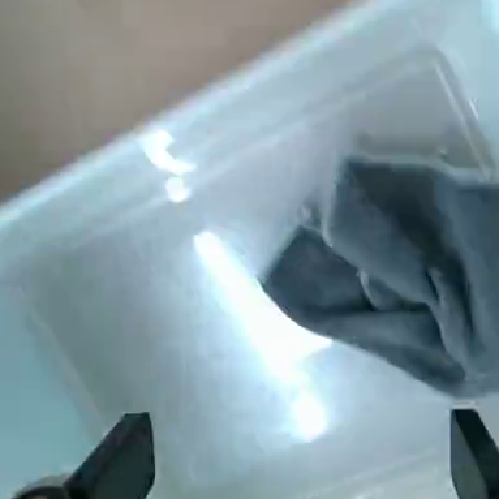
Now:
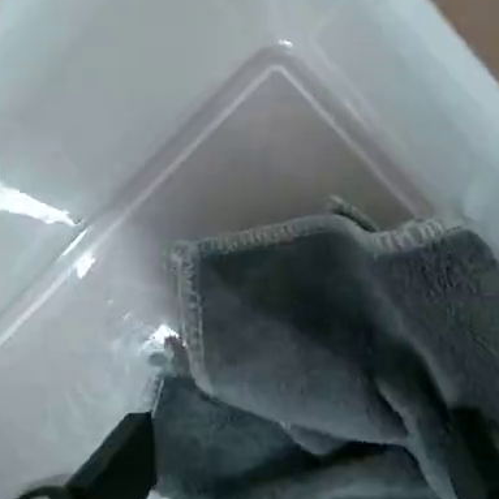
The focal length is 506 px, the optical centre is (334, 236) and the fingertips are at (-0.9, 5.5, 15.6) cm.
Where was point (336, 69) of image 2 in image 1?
[465, 70]
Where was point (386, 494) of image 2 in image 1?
[408, 345]
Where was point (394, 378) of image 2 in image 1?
[441, 266]
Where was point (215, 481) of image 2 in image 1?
[307, 305]
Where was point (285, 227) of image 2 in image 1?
[407, 159]
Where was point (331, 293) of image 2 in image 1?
[422, 203]
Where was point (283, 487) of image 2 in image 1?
[347, 319]
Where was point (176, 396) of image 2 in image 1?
[302, 244]
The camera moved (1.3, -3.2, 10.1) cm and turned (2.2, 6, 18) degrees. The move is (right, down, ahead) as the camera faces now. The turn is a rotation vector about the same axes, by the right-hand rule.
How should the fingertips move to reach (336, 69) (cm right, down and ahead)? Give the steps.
Match in image 1: (465, 70)
Lens distortion: small, but the parallax is too slight for a reliable depth
Depth by eye ≈ 16.7 cm
Right of the camera = (x − centre x) × depth / focal length = (336 − 334) × 16.7 / 506 = 0.1 cm
Down from the camera = (y − centre y) × depth / focal length = (69 − 236) × 16.7 / 506 = -5.5 cm
Offset = (right, down, depth) − fingertips = (0.1, -5.5, 16.7) − (-0.9, 5.5, 15.6) = (1.0, -11.0, 1.1) cm
Would the fingertips close on that exact spot? no
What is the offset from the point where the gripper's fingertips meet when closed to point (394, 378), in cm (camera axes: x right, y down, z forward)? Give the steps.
Match in image 1: (441, 266)
Lens distortion: small
With the camera's turn undone = (441, 266) rotated by (-2.2, -6, -18) degrees = (395, 259)
Parallax in y = 259 − 378 = -119 px
Pixels from centre = 259 − 236 = 23 px
Depth = (focal length × move down − pixels from centre × move ahead) / parallax = (506 × (-3.2) − 23 × 10.1) / (-119) = (-1619.2 − 232.3) / (-119) = -1851.5 / (-119) = 15.6 cm
Right of the camera = (x − centre x) × depth / focal length = (394 − 334) × 15.6 / 506 = 1.8 cm
Down from the camera = (y − centre y) × depth / focal length = (378 − 236) × 15.6 / 506 = 4.4 cm
Offset = (right, down, depth) − fingertips = (1.8, 4.4, 15.6) − (-0.9, 5.5, 15.6) = (2.7, -1.1, 0.0) cm
Would the fingertips close on that exact spot? maybe
